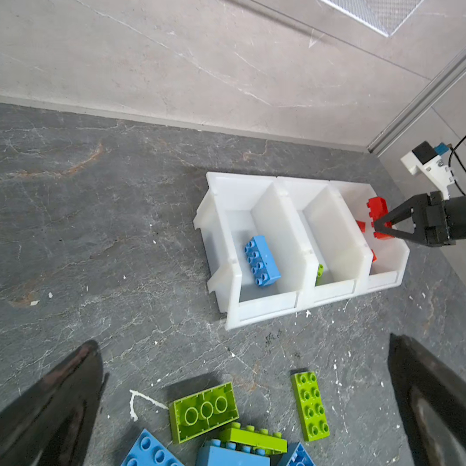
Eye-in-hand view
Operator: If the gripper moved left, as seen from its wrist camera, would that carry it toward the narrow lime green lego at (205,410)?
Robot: yes
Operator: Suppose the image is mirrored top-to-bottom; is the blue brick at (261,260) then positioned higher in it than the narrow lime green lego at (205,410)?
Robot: no
